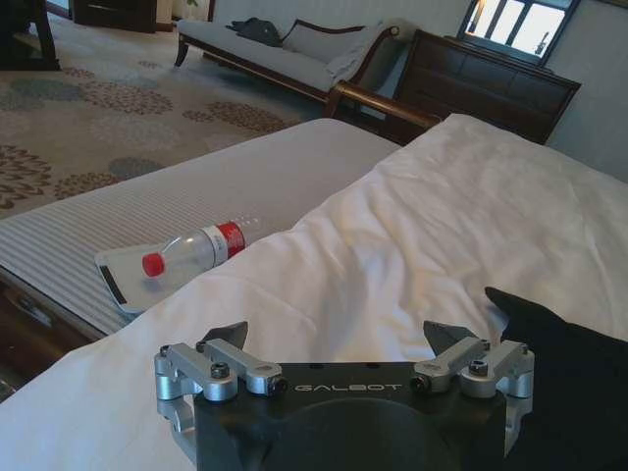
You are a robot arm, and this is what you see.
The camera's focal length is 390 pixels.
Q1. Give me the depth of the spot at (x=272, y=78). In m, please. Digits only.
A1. 2.952

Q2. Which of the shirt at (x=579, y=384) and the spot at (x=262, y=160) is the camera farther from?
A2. spot at (x=262, y=160)

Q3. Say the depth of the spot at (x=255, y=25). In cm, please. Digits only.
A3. 328.2

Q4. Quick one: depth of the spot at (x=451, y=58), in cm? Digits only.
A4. 264.0

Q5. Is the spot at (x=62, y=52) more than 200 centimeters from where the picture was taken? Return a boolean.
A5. true

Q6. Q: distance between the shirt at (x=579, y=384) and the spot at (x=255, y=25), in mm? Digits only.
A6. 3618

